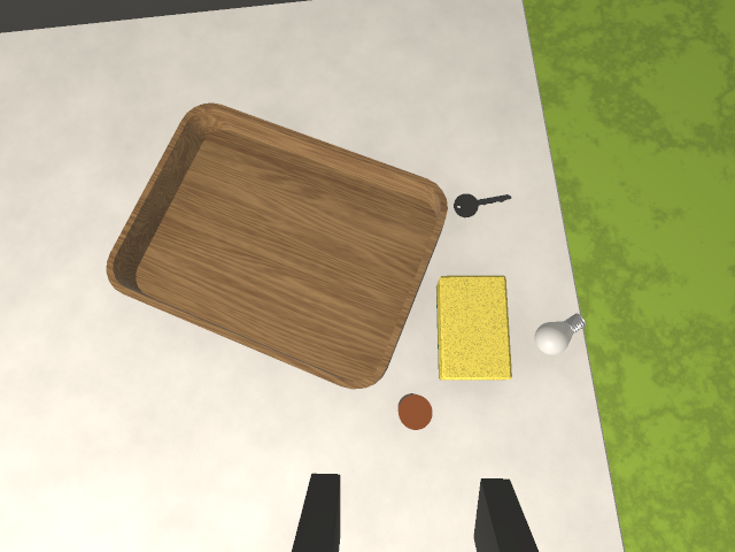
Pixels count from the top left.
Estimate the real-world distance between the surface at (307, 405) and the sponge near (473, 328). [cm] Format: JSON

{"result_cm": 16.3}

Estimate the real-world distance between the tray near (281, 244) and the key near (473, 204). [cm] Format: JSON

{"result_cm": 18.8}

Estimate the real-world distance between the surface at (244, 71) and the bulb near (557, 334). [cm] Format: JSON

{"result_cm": 40.8}

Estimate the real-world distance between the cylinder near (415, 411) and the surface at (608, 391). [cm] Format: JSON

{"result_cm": 83.5}

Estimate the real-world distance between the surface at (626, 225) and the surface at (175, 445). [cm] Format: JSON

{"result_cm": 105.0}

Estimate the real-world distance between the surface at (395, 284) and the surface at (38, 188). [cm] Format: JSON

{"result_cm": 37.5}

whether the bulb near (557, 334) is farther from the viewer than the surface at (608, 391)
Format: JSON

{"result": false}

